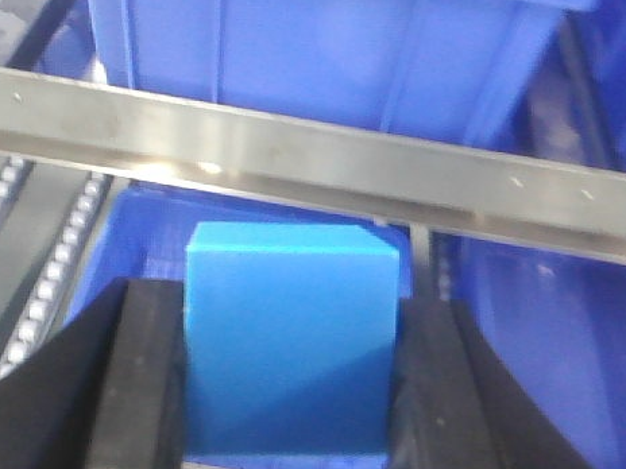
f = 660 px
[request] What's the camera's distance to the blue block seen at column 292, row 338? No need to be exact.
[reply] 4 inches
